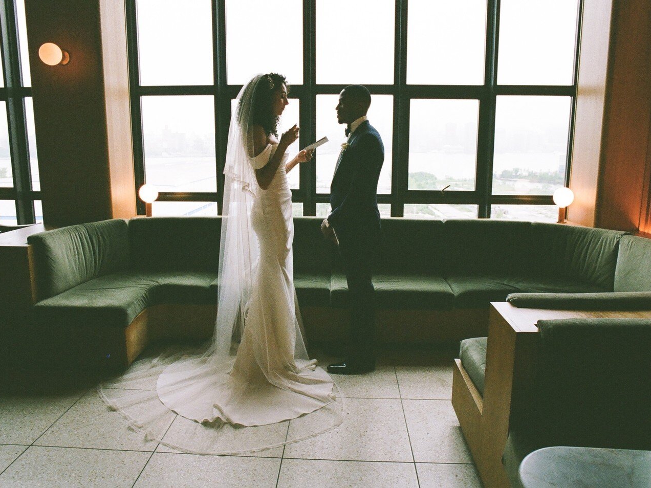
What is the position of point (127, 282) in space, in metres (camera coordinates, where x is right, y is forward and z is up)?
(-1.56, 3.66, -0.30)

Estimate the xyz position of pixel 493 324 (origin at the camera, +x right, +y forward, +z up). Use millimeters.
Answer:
(697, 1940, -335)

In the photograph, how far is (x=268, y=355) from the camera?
2917mm

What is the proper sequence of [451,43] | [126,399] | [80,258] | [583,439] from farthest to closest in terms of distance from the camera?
[451,43]
[80,258]
[126,399]
[583,439]

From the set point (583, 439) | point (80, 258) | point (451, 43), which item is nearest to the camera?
point (583, 439)

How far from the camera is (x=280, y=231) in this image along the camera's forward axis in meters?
2.96

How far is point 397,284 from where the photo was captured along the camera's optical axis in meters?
3.64

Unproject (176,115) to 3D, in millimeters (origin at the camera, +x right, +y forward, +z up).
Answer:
(-1485, 4642, 1285)

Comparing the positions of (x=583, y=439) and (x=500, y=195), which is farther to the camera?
(x=500, y=195)

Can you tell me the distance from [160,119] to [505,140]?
3411 mm

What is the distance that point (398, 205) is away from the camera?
15.2 ft

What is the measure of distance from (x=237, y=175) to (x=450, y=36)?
8.98ft

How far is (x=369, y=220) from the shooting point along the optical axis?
3.09 metres

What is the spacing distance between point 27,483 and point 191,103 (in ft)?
11.6

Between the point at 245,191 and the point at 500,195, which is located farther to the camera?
the point at 500,195

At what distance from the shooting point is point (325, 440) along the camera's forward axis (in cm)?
243

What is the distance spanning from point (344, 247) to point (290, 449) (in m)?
1.34

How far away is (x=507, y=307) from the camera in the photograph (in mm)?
1938

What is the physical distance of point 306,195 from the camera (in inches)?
182

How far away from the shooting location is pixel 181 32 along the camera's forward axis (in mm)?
4510

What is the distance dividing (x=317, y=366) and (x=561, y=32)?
12.4ft

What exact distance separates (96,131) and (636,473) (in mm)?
4340

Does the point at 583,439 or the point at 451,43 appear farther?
the point at 451,43
